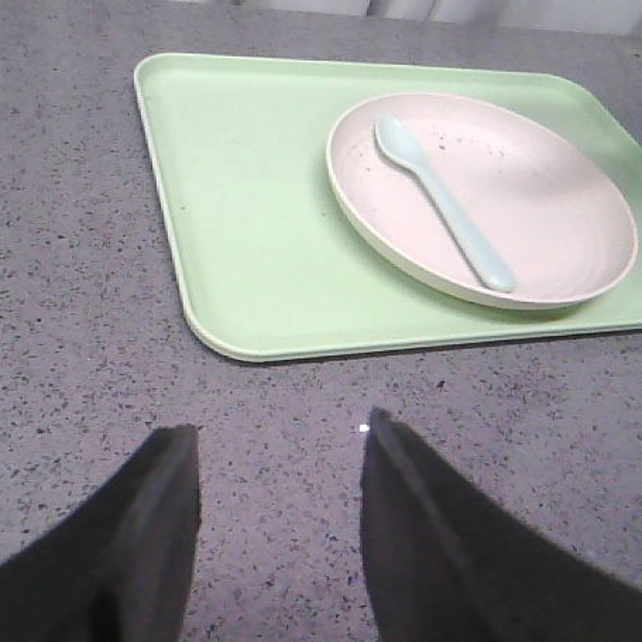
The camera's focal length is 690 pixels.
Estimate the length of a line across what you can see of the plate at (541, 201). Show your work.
Physical size: about 19.4 cm
Edges: (331, 134), (629, 270)
Size in the image = sqrt((629 - 331)^2 + (270 - 134)^2) = 328 px
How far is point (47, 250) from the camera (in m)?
0.36
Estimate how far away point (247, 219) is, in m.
0.41
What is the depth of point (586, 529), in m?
0.32
